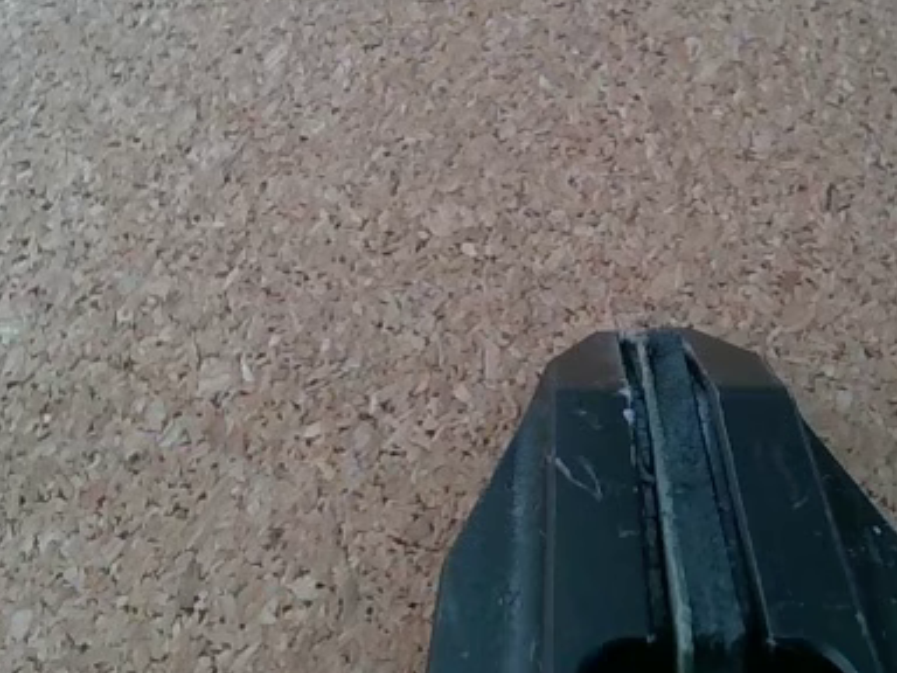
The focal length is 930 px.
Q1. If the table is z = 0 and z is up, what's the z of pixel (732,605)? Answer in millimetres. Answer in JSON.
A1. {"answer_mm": 36}

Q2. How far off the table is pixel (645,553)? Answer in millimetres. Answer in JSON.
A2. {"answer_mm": 34}

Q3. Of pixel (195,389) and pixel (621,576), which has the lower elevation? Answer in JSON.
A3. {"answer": "pixel (195,389)"}

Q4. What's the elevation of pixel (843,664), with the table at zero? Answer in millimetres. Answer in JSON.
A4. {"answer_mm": 37}

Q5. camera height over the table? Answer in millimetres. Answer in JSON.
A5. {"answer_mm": 99}

